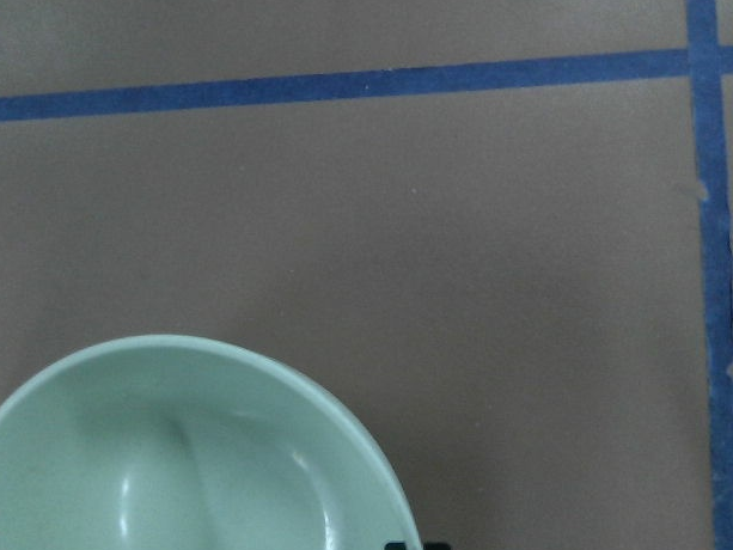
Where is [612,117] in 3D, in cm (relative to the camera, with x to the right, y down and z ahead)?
(8.3, -5.3, 18.5)

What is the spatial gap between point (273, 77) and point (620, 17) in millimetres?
122

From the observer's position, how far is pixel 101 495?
184mm

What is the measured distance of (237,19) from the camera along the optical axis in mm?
206

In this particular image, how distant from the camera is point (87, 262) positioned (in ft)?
0.683

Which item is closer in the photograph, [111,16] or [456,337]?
[456,337]

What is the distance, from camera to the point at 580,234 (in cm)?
18.4

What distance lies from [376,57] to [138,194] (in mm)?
101

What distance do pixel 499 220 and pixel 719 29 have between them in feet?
0.316

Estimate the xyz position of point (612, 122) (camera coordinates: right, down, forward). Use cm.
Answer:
(8.3, -5.1, 18.5)

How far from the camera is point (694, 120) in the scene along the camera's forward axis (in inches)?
7.15

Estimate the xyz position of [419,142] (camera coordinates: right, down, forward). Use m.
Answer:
(0.018, -0.046, 0.194)

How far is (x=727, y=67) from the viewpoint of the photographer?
18.1 cm

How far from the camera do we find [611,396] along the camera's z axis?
0.588ft

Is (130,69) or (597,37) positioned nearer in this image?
(597,37)

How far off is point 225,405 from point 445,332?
0.077 meters

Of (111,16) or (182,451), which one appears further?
(111,16)

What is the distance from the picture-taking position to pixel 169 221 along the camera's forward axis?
0.671 ft

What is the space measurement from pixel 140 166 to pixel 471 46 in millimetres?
128

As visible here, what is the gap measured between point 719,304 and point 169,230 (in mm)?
190

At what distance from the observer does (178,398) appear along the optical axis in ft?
0.592
